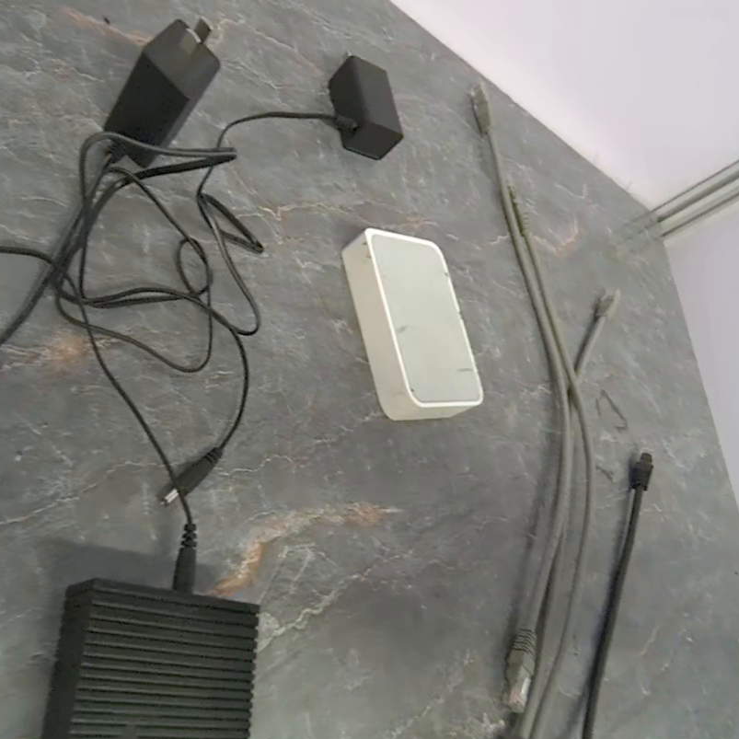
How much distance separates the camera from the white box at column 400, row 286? 36.2 cm
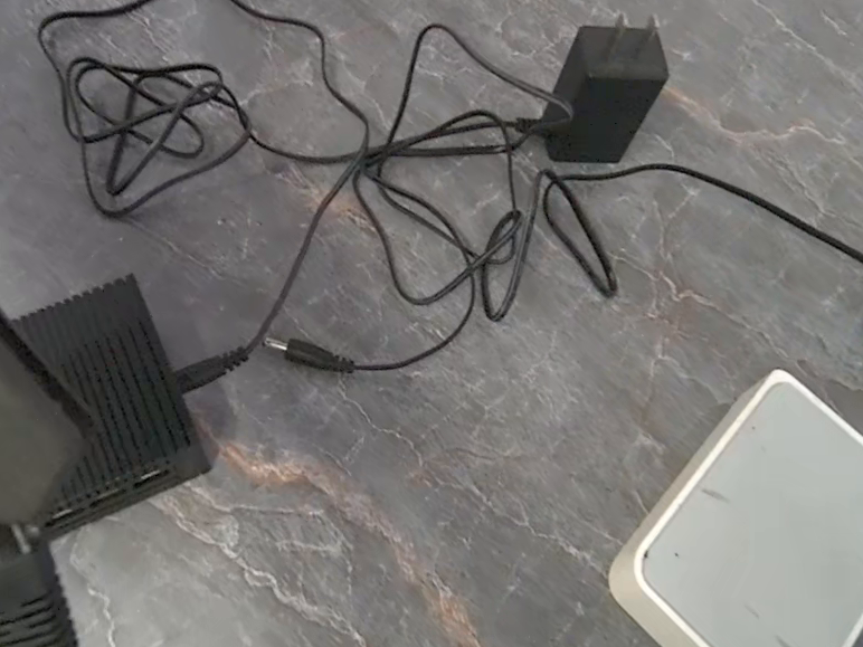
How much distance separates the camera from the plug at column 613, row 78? 29.9 cm
